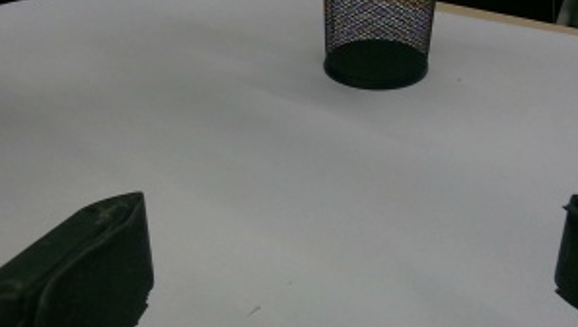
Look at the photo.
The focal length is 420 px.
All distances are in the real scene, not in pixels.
So how far is the spot at pixel (479, 39) from the spot at pixel (563, 148)?
Answer:
approximately 17.0 cm
For the log: distance between the spot at pixel (351, 209) and the spot at pixel (183, 150)?
Answer:
approximately 11.3 cm
How much distance separates the camera from the spot at pixel (563, 148)?
Answer:
approximately 24.1 cm
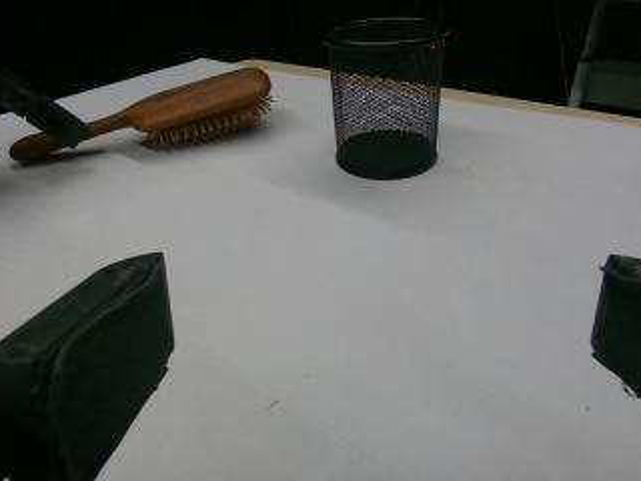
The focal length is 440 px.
So how far is the spot at pixel (365, 33) from the spot at pixel (517, 323)?
Answer:
approximately 23.6 cm
For the log: distance between the spot at pixel (329, 123) and the spot at pixel (189, 159)?
Answer:
approximately 13.8 cm
How much distance separates the camera from the spot at pixel (365, 33)?
Answer:
approximately 32.3 cm
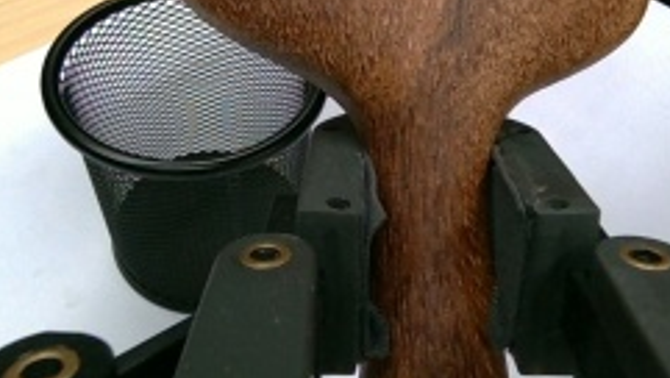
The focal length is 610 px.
So how far is the spot at pixel (446, 368) from the spot at pixel (68, 76)?
Answer:
approximately 16.4 cm
For the log: distance between the spot at pixel (590, 145) and the spot at pixel (212, 240)?
Answer:
approximately 22.4 cm
How much distance separates the camera from the spot at pixel (446, 368)?
Answer:
approximately 8.7 cm
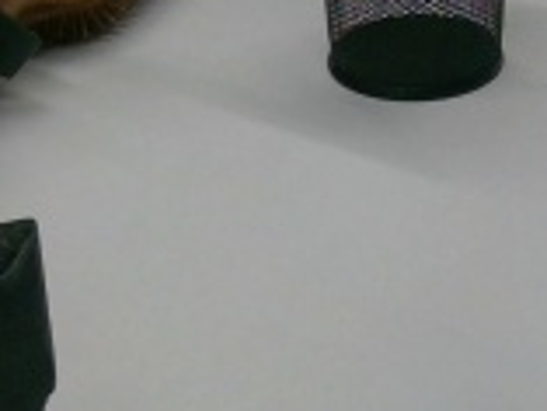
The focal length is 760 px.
So how far is the spot at pixel (200, 137) from the spot at pixel (531, 88)?
Answer:
approximately 14.5 cm
For the log: distance between the spot at pixel (252, 165) and the spot at pixel (513, 252)?
Answer:
approximately 10.8 cm
How much distance separates the camera from the spot at pixel (252, 165)?
Answer:
approximately 29.8 cm
